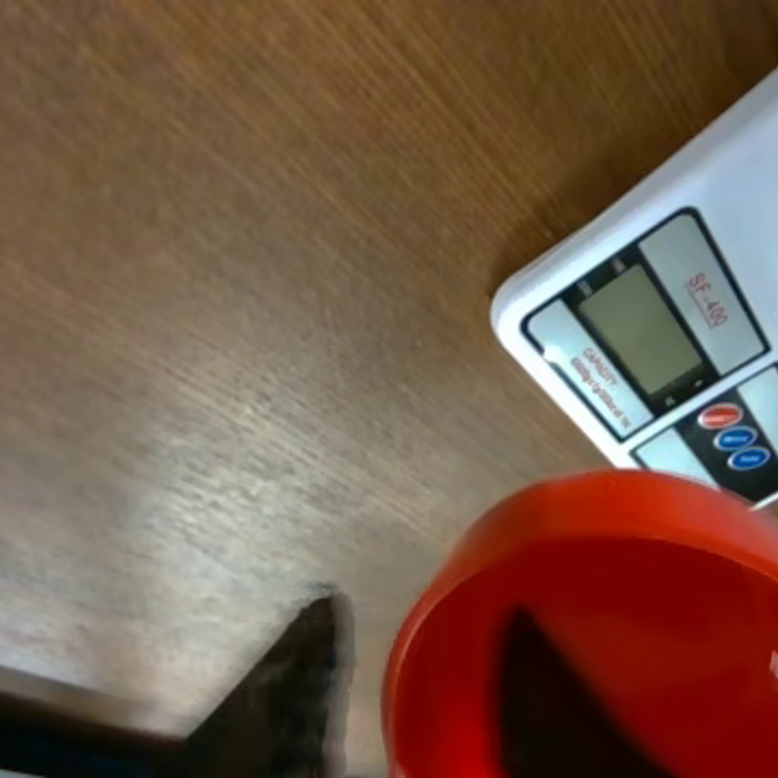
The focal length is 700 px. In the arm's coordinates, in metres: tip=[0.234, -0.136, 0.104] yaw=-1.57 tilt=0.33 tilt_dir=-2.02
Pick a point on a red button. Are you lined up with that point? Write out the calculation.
Red button: pixel (720, 413)
Going straight down, the gripper lands at: (298, 279)
Gap right in the picture ≈ 0.134 m
Gap up in the picture ≈ -0.058 m
Picture right, in the arm's axes = (cos(yaw), sin(yaw)) = (cos(-1.57), sin(-1.57)) = (0.001, -1.000)
Picture up, in the arm's axes = (-sin(yaw), cos(yaw)) = (1.000, 0.001)
Move = gap right × picture right + gap up × picture up = 0.134 × (0.001, -1.000) + (-0.058) × (1.000, 0.001) = (-0.058, -0.134) m
Target = tip + move = (0.234, -0.136) + (-0.058, -0.134) = (0.176, -0.270) m
Length of the move = √((-0.058)² + (-0.134)²) = 0.146 m
Lined up (within 0.02 m)? 0.146 ≥ 0.02, so no
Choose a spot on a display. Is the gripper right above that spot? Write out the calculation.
Display: pixel (629, 316)
Going straight down, the gripper lands at: (298, 279)
Gap right in the picture ≈ 0.091 m
Gap up in the picture ≈ -0.015 m
Picture right, in the arm's axes = (cos(yaw), sin(yaw)) = (cos(-1.57), sin(-1.57)) = (0.001, -1.000)
Picture up, in the arm's axes = (-sin(yaw), cos(yaw)) = (1.000, 0.001)
Move = gap right × picture right + gap up × picture up = 0.091 × (0.001, -1.000) + (-0.015) × (1.000, 0.001) = (-0.015, -0.091) m
Target = tip + move = (0.234, -0.136) + (-0.015, -0.091) = (0.219, -0.227) m
Length of the move = √((-0.015)² + (-0.091)²) = 0.092 m
Lined up (within 0.02 m)? 0.092 ≥ 0.02, so no
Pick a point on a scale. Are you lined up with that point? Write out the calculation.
Scale: pixel (716, 325)
Going straight down, the gripper lands at: (298, 279)
Gap right in the picture ≈ 0.120 m
Gap up in the picture ≈ -0.020 m
Picture right, in the arm's axes = (cos(yaw), sin(yaw)) = (cos(-1.57), sin(-1.57)) = (0.001, -1.000)
Picture up, in the arm's axes = (-sin(yaw), cos(yaw)) = (1.000, 0.001)
Move = gap right × picture right + gap up × picture up = 0.120 × (0.001, -1.000) + (-0.020) × (1.000, 0.001) = (-0.020, -0.120) m
Target = tip + move = (0.234, -0.136) + (-0.020, -0.120) = (0.214, -0.256) m
Length of the move = √((-0.020)² + (-0.120)²) = 0.122 m
Lined up (within 0.02 m)? 0.122 ≥ 0.02, so no
